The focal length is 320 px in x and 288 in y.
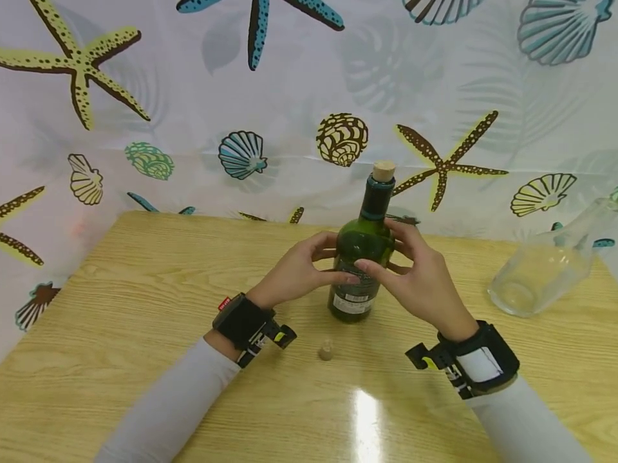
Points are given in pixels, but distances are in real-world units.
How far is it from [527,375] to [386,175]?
0.414 meters

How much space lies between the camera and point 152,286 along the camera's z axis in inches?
22.63

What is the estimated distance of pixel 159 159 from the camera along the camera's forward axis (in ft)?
1.922

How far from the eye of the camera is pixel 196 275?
59.2 centimetres

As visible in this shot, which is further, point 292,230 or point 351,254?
point 292,230

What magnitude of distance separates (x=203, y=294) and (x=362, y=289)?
0.286 metres

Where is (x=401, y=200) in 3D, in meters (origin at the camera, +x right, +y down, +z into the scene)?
(0.171, -0.065, 0.599)

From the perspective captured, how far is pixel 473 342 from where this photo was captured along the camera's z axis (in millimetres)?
314

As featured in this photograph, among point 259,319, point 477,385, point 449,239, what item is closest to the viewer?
point 477,385

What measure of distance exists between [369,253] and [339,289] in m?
0.092

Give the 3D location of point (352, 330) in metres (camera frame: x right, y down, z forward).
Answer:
(0.071, 0.179, 0.525)

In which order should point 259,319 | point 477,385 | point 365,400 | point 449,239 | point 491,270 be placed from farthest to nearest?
point 449,239 → point 491,270 → point 365,400 → point 259,319 → point 477,385

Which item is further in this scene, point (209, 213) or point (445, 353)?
point (209, 213)

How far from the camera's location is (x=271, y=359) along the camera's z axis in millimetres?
491

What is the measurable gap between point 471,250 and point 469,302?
0.135 meters

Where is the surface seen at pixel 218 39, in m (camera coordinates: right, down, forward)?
(-0.119, -0.279, 0.422)

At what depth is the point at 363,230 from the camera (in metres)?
0.388

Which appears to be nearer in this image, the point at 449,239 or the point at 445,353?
the point at 445,353

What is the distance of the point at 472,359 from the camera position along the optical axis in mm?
315

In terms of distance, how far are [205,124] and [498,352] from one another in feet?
1.706

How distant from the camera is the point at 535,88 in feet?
1.416

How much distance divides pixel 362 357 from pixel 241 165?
1.327 ft

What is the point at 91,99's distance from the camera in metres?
0.491
